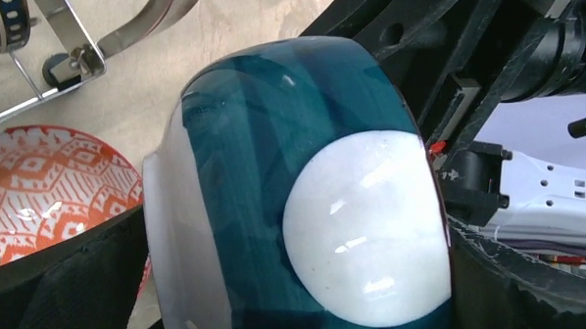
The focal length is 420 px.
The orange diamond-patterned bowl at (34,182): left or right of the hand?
left
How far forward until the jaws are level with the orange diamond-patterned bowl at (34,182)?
~5.8 centimetres
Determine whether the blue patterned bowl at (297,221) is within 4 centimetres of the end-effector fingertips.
no
